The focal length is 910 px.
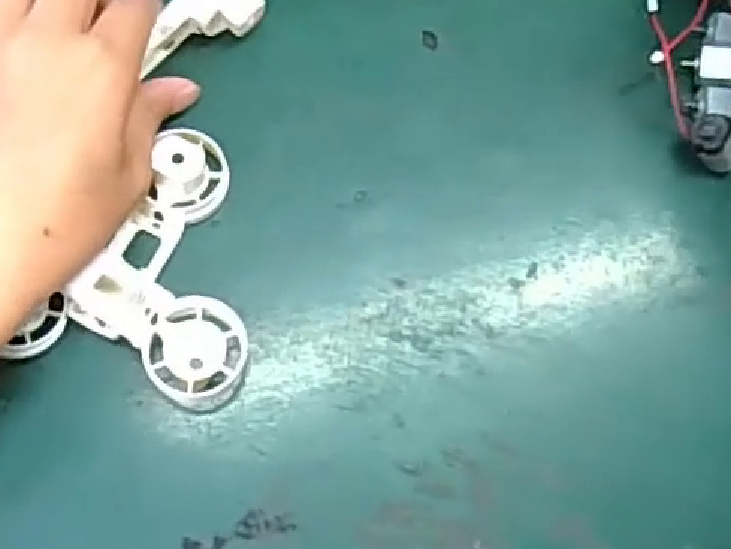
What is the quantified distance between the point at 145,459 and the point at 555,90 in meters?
0.242

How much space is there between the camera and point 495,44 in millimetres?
426

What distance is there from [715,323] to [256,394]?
0.198m

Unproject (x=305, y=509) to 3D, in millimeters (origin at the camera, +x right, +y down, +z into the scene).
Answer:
(-24, 91, 366)

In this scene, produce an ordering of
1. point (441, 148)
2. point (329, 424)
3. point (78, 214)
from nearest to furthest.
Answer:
point (78, 214) < point (329, 424) < point (441, 148)

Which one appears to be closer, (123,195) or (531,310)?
(123,195)

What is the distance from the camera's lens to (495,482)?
376 millimetres

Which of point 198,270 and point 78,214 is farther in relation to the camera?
point 198,270

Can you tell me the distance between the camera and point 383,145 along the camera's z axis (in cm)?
41.0

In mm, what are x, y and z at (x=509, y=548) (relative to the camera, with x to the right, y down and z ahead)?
(54, 105, 370)

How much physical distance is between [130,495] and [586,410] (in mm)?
187

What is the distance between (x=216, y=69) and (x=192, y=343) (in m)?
0.128

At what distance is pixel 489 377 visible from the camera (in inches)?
15.23

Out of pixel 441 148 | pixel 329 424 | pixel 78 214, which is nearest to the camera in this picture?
pixel 78 214

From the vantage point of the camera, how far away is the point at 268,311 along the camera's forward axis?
384mm

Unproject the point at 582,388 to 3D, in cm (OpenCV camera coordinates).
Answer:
(8.8, 4.6, 39.2)

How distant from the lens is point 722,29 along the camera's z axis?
1.392 ft

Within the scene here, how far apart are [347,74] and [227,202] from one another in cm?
8.4

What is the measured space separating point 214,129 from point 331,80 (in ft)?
0.196

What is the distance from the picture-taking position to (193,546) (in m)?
0.357

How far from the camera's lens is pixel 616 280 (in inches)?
15.90

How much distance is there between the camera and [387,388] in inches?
14.99

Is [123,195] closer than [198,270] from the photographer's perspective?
Yes
